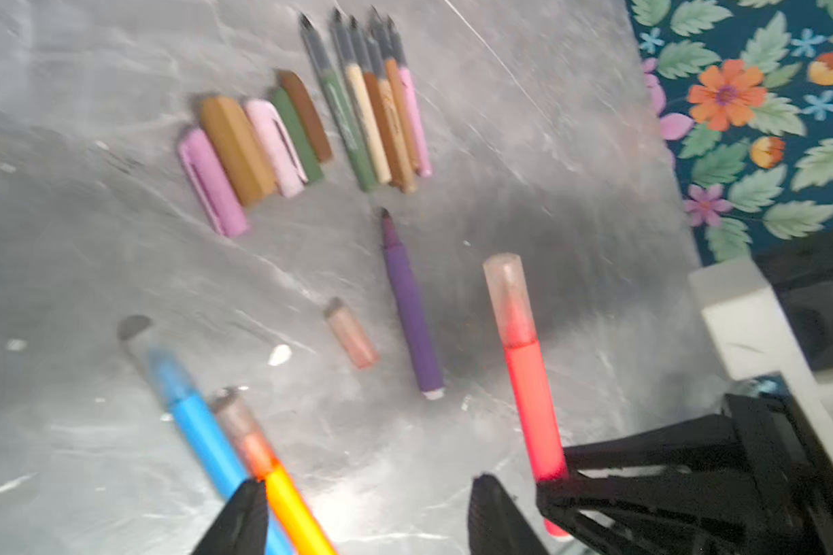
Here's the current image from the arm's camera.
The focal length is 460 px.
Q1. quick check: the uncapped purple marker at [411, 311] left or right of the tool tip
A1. Right, judging by the image.

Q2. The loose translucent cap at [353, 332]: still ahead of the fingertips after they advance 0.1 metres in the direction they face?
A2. Yes

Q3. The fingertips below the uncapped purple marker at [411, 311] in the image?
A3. Yes.

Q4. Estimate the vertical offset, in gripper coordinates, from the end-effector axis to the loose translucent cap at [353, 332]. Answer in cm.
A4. The up/down move of the end effector in its own frame that lines it up with the loose translucent cap at [353, 332] is 8.1 centimetres down.

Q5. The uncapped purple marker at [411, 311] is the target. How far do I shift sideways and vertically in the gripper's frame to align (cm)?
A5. Shift 2.9 centimetres to the right and 8.7 centimetres down.

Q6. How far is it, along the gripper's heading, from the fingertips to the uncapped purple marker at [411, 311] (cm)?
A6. 19.2 centimetres.

